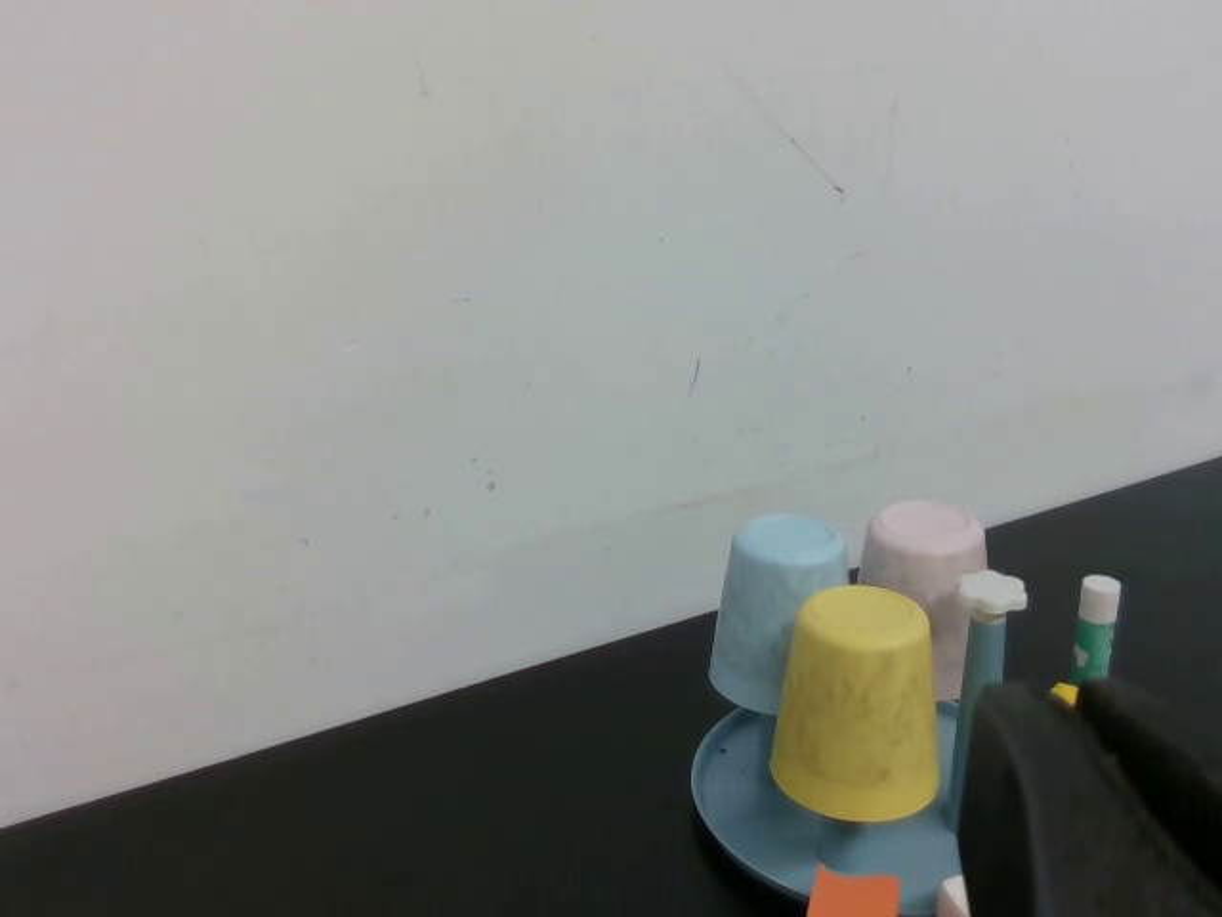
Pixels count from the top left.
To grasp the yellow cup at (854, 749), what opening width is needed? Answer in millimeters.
About 61 millimeters.

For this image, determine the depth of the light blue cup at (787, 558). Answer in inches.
About 22.1 inches.

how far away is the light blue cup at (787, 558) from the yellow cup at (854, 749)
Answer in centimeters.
About 12.7 centimeters.

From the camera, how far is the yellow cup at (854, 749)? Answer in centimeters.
About 45.5 centimeters.

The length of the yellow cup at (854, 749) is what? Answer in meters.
About 0.092 meters.

